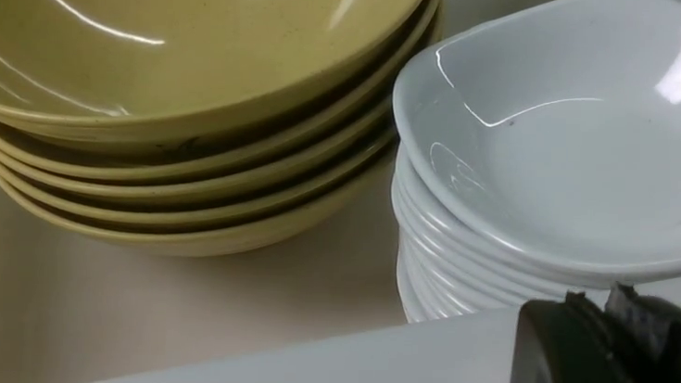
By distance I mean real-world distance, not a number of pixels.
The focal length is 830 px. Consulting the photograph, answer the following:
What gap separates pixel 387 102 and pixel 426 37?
33 millimetres

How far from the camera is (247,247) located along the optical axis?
0.350 meters

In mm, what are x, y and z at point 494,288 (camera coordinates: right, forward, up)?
(48, 270, -30)

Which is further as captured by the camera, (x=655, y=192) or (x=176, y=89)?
(x=176, y=89)

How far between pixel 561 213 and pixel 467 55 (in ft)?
0.239

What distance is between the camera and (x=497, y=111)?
318 mm

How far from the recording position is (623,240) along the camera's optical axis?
273 millimetres

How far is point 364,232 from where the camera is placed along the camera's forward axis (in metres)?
0.429

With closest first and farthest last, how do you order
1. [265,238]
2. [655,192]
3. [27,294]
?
[655,192] < [265,238] < [27,294]

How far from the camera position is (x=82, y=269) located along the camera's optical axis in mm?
427

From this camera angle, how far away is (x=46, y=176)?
32.0 cm

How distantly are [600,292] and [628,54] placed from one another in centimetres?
11.3

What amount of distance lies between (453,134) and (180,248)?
0.392ft

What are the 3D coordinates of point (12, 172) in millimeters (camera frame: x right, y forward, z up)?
(-136, 337, 8)

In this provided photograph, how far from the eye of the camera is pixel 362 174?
346 mm

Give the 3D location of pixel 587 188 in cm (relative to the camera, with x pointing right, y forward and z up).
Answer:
(8.3, 29.3, 0.1)

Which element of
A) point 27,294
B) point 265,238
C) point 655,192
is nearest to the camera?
point 655,192

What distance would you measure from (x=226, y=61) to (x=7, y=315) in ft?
0.554

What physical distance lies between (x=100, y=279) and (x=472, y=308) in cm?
21.7

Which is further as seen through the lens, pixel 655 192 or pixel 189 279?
pixel 189 279

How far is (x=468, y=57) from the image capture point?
32.0cm

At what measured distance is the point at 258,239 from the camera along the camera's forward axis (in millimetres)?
344

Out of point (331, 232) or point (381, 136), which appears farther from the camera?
point (331, 232)
